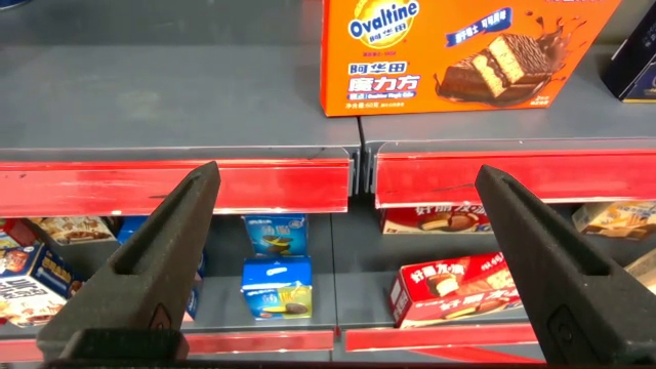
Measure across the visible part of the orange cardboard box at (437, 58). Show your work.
Real size ≈ 17.5 cm
Opposite edges: (322, 58), (581, 58)
Size in the image = 581 - 322 = 259 px
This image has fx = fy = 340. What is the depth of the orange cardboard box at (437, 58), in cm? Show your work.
Depth = focal length · real size / size in the image = 340 · 17.5 / 259 = 23.0 cm
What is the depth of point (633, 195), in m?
0.25
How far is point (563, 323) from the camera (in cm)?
7.7
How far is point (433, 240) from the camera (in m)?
0.63
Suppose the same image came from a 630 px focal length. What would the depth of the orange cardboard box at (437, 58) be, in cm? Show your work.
Depth = focal length · real size / size in the image = 630 · 17.5 / 259 = 42.6 cm
